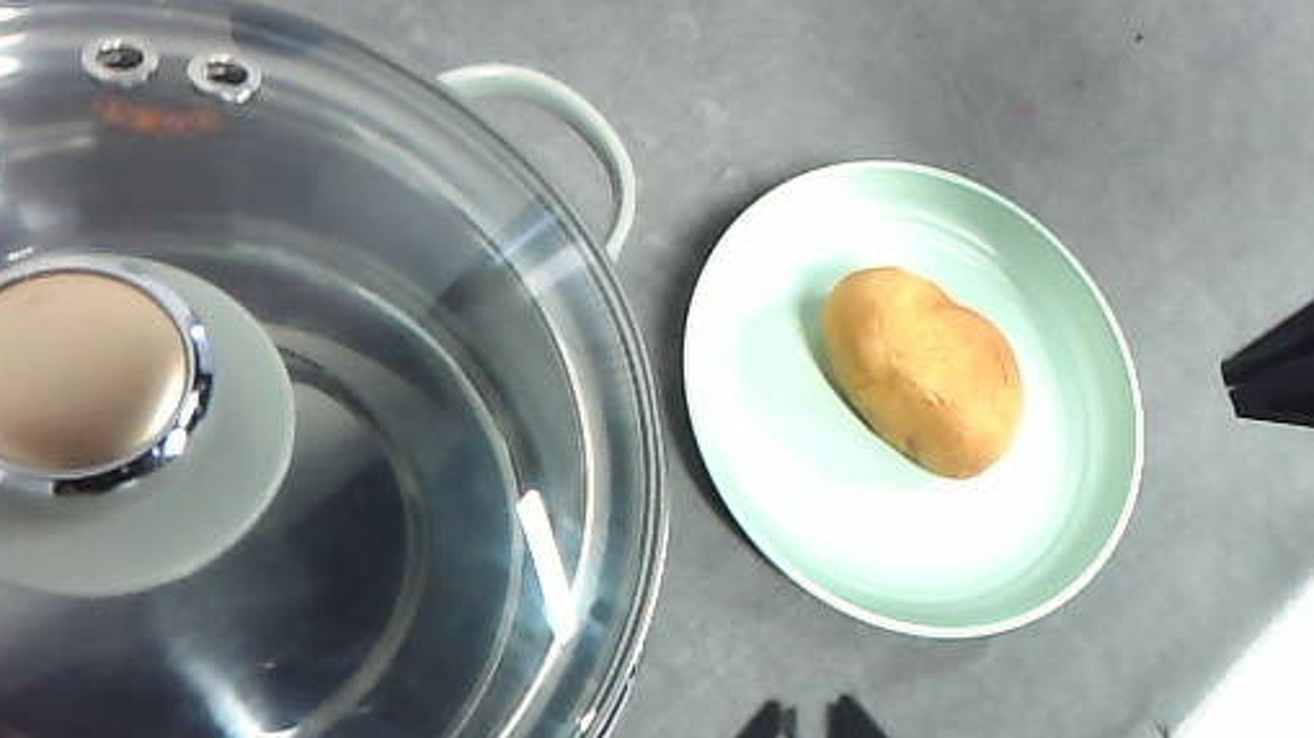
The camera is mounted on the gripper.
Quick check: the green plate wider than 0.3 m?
nope
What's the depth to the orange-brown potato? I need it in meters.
0.449 m
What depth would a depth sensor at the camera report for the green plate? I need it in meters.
0.467 m
